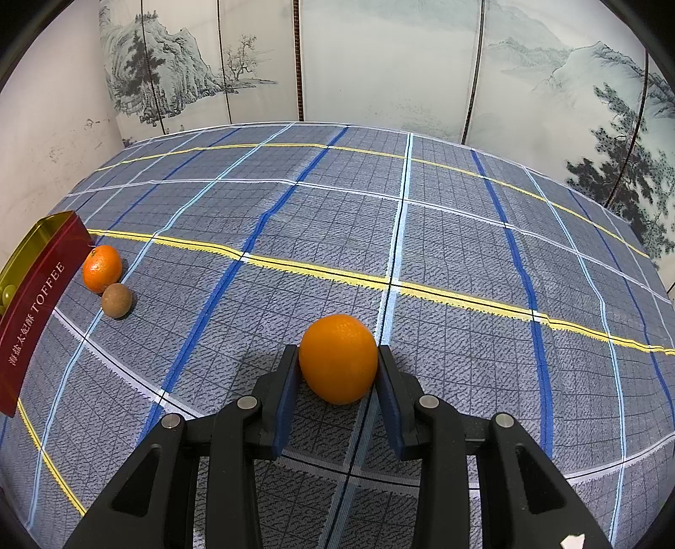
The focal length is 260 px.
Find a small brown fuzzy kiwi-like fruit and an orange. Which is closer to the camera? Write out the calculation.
Small brown fuzzy kiwi-like fruit: pixel (118, 298), depth ≈ 13.0 cm
Orange: pixel (338, 349), depth ≈ 9.7 cm
Compare the depths: 9.7 < 13.0
Answer: orange
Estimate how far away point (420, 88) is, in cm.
51.8
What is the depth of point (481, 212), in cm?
21.5
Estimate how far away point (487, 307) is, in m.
0.145
